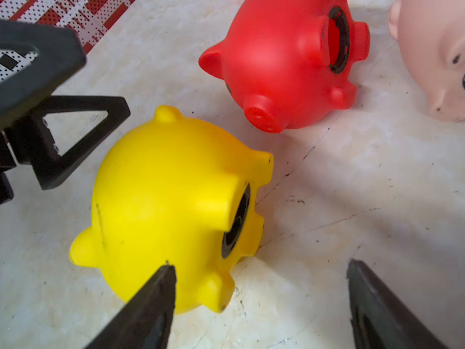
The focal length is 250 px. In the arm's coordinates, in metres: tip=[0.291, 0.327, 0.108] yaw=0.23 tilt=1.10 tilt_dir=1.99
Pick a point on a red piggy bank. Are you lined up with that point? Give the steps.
Red piggy bank: at (294, 43)
Where the gripper would land if lowered vertically: (309, 304)
Error right in the picture: about 0.023 m (as if seen from straight overhead; perspective puts the point's pixel left of the landing spot)
Error up in the picture: about 0.130 m
Picture right, in the arm's axes = (cos(yaw), sin(yaw)) = (cos(0.23), sin(0.23)) = (0.974, 0.228)
Picture up, in the arm's axes = (-sin(yaw), cos(yaw)) = (-0.228, 0.974)
Move = error right * picture right + error up * picture up = 0.023 * (0.974, 0.228) + 0.130 * (-0.228, 0.974) = (-0.007, 0.132) m
Goal = tip + move = (0.291, 0.327) + (-0.007, 0.132) = (0.284, 0.459) m
Length of the move = sqrt((-0.007)^2 + 0.132^2) = 0.132 m
Lined up (within 0.02 m)? 0.132 >= 0.02, so no
